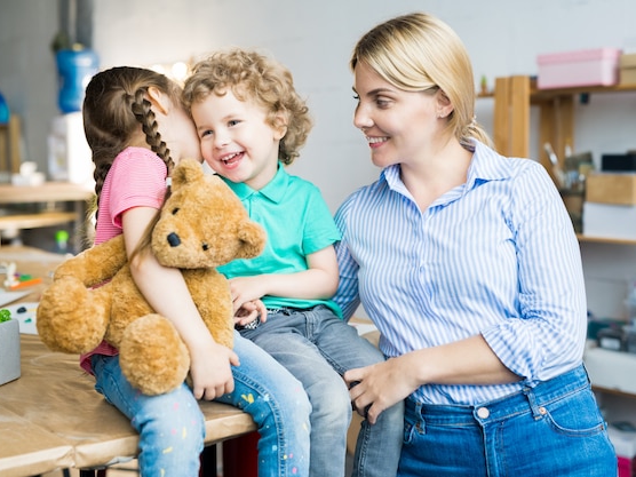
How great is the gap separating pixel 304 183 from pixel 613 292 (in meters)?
1.67

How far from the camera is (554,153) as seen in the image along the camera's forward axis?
291cm

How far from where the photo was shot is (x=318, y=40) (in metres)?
3.79

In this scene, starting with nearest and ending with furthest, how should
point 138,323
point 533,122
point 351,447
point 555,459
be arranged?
point 138,323 → point 555,459 → point 351,447 → point 533,122

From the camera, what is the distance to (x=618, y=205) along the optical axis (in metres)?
2.50

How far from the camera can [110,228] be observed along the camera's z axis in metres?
1.28

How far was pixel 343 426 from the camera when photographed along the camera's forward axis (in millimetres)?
1250

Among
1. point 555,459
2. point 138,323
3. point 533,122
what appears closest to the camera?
point 138,323

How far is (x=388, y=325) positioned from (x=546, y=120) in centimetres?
176

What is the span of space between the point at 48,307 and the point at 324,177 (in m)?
2.77

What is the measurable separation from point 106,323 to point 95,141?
402 millimetres

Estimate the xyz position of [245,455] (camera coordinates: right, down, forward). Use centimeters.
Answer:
(-16, 48, 176)

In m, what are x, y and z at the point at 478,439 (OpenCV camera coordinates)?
(0.27, 0.34, 1.34)

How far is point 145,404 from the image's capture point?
1101mm

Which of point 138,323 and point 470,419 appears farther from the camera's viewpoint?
point 470,419

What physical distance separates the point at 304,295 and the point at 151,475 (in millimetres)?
497

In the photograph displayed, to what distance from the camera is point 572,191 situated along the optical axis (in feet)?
8.76

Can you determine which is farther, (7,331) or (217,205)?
(7,331)

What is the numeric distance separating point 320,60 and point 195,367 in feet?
9.31

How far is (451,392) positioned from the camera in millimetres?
1368

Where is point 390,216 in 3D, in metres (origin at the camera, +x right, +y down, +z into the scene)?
(0.14, -0.04, 1.49)

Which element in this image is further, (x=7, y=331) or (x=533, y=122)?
(x=533, y=122)

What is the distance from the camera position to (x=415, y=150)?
1.44 m
